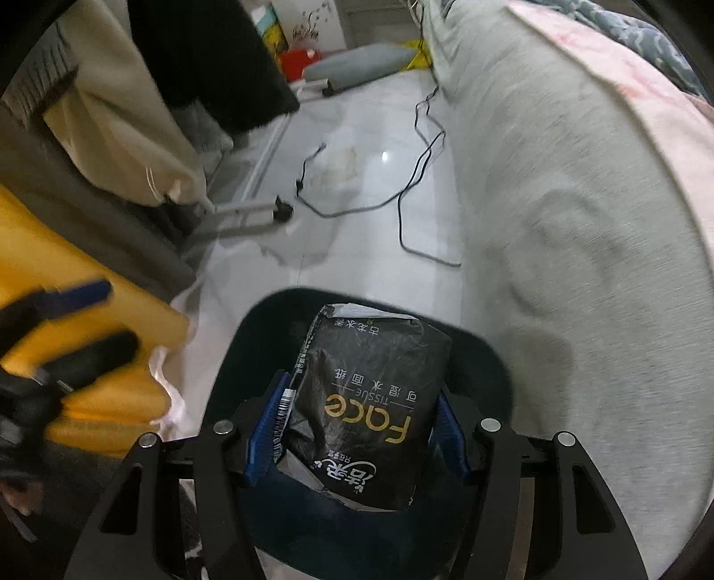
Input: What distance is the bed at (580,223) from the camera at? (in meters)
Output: About 0.103 meters.
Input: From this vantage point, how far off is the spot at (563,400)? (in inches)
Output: 3.9 inches or so.
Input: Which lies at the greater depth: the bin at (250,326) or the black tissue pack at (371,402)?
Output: It would be the bin.
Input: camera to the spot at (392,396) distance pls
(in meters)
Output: 0.096 meters, roughly.
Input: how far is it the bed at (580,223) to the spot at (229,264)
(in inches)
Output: It comes to 26.3 inches.
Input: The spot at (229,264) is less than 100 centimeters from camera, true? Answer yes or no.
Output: Yes.
